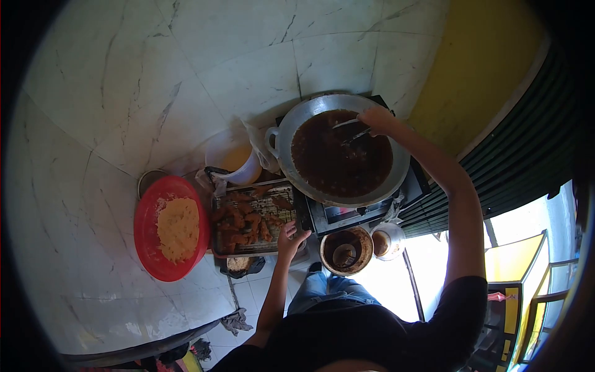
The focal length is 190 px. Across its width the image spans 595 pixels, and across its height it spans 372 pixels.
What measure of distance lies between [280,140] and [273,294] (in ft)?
1.48

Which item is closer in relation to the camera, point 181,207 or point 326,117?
point 326,117

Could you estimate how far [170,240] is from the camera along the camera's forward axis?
0.72 meters

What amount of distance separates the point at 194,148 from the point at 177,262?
0.52 m

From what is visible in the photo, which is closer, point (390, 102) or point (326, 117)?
point (326, 117)

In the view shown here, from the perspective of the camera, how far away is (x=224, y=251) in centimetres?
70.8

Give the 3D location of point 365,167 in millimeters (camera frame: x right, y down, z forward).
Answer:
(221, -51, 579)

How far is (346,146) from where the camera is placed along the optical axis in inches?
24.18

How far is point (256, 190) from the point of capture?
29.88 inches

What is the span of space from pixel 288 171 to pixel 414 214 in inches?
34.09

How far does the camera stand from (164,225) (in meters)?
0.75

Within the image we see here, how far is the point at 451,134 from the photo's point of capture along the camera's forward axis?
2.194 feet

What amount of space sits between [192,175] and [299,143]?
2.111 ft

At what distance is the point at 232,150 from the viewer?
78.8 cm

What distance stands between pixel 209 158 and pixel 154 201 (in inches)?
15.07

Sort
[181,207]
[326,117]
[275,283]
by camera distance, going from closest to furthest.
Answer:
[275,283] → [326,117] → [181,207]

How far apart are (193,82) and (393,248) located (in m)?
1.48

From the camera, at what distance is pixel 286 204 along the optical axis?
728mm

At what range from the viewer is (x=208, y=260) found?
46.70 inches

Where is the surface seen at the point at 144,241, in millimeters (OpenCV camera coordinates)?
(-703, 268, 638)

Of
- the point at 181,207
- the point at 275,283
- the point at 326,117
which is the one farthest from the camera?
the point at 181,207

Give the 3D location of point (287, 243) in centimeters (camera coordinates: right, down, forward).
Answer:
(-2.5, 16.4, 49.9)
